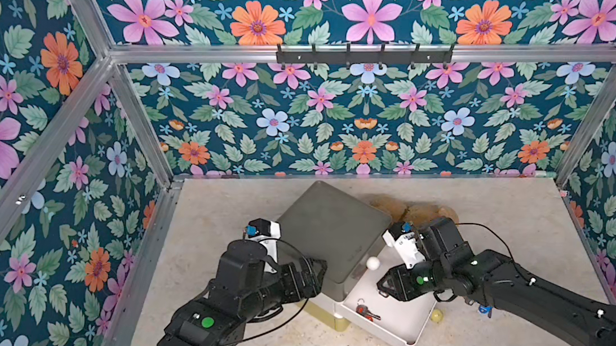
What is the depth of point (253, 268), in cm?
57.5
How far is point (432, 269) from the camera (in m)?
0.738
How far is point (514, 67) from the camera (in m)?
1.001
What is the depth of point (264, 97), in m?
1.065
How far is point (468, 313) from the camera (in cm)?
95.7
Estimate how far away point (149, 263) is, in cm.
107.2
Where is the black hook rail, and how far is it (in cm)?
(314, 56), 94.0 cm
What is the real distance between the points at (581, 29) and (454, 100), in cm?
31.0
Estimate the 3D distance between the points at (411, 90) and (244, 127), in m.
0.460
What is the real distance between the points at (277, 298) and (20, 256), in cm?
47.7
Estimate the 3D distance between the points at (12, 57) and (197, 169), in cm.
57.1
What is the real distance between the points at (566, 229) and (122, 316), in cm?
116.8
